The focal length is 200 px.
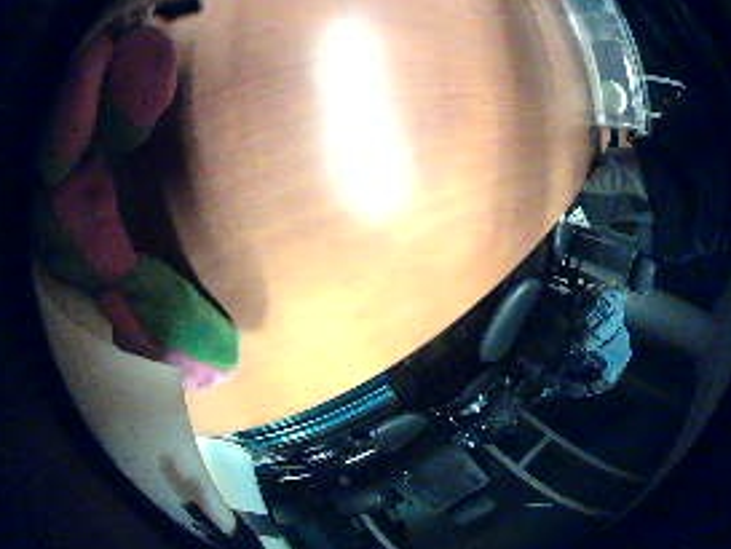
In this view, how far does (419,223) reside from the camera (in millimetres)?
128

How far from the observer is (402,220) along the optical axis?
0.123 metres

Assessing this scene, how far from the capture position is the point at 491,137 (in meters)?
0.118

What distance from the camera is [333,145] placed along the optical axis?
0.288ft

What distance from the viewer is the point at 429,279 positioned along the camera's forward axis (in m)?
0.155

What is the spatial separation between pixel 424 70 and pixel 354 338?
0.191m

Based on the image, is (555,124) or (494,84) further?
(555,124)

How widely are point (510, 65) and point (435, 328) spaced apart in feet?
0.893

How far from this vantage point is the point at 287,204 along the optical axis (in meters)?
0.094

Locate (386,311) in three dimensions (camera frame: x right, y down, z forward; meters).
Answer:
(0.016, 0.028, 0.152)

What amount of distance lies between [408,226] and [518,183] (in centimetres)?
14.2

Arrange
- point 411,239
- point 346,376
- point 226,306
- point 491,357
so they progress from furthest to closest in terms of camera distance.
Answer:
1. point 491,357
2. point 346,376
3. point 411,239
4. point 226,306

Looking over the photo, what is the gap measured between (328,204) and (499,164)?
152 millimetres

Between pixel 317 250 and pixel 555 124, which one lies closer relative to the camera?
pixel 317 250

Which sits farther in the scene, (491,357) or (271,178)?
(491,357)

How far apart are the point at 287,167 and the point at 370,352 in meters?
0.146

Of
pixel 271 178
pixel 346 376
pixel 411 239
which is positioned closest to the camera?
pixel 271 178

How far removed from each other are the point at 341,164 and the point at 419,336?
0.157 m

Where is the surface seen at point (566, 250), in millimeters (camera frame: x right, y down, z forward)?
(1365, -84, 956)

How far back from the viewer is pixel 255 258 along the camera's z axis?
0.330 feet

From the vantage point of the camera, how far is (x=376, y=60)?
0.069 m

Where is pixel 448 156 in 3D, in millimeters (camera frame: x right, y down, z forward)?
(56, -79, 113)

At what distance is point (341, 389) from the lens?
0.176 m
